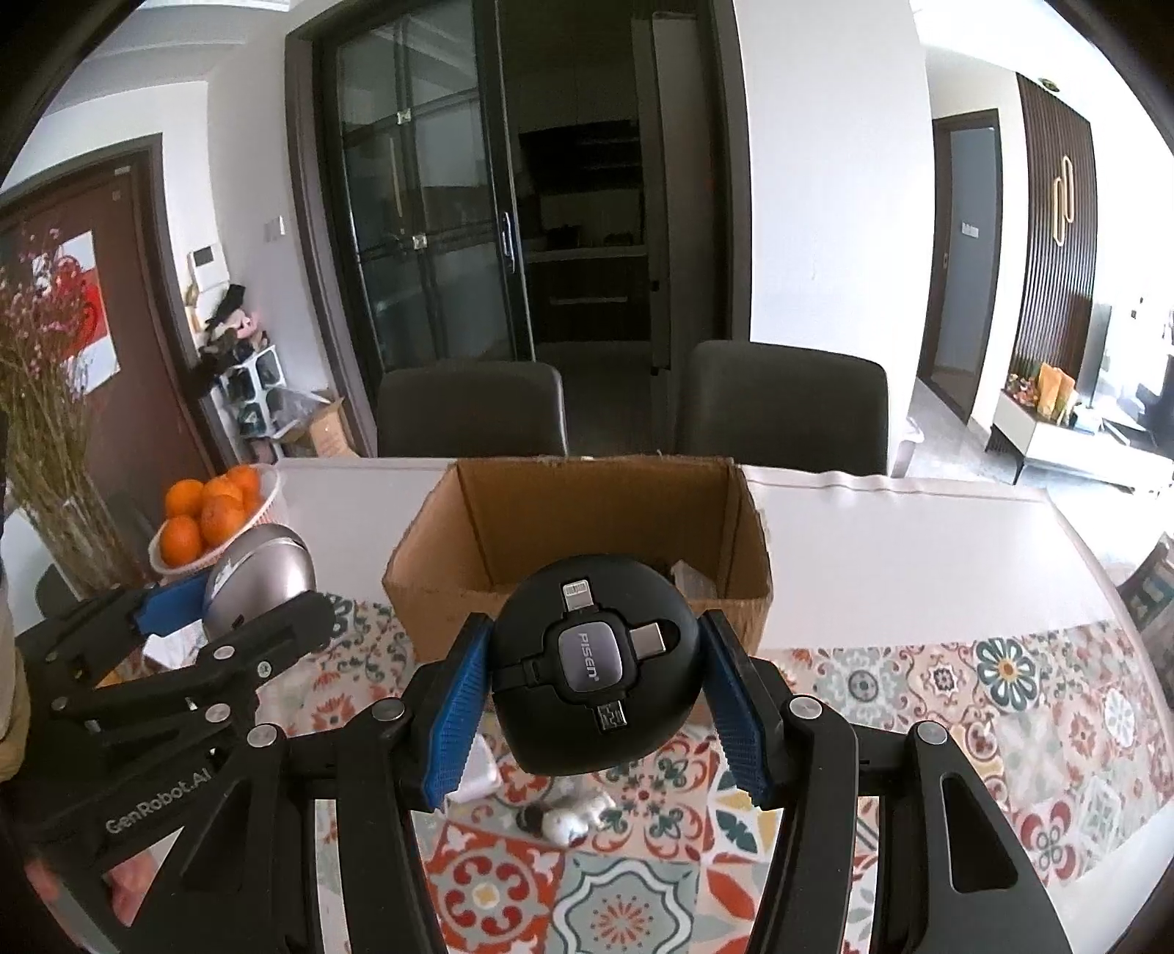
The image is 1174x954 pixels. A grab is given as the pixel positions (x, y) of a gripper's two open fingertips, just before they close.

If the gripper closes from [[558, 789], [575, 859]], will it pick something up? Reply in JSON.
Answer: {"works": true}

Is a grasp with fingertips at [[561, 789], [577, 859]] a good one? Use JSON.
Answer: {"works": true}

